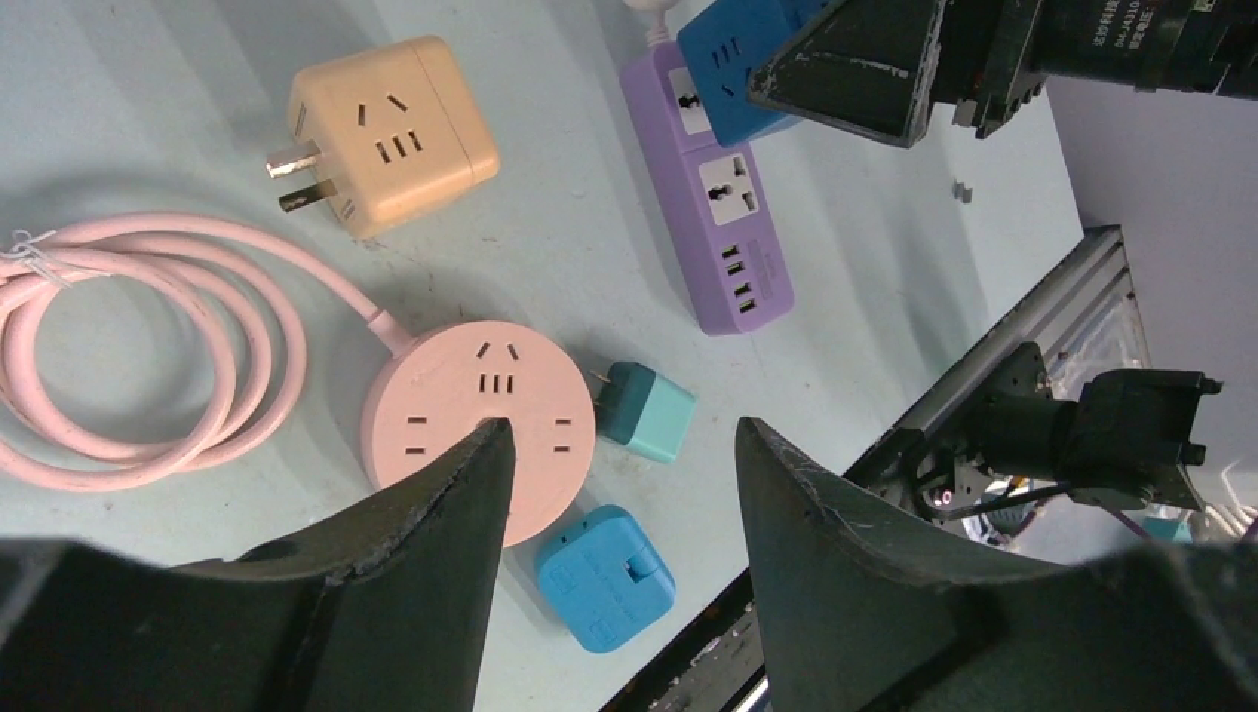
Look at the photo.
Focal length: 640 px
Looking at the image, the dark blue cube socket adapter seen at column 604, row 579 is positioned relative to the tan cube adapter seen at column 395, row 147 in this vertical direction: down.
The side of the image the tan cube adapter seen at column 395, row 147 must move toward to reach the dark blue cube socket adapter seen at column 604, row 579 is the right.
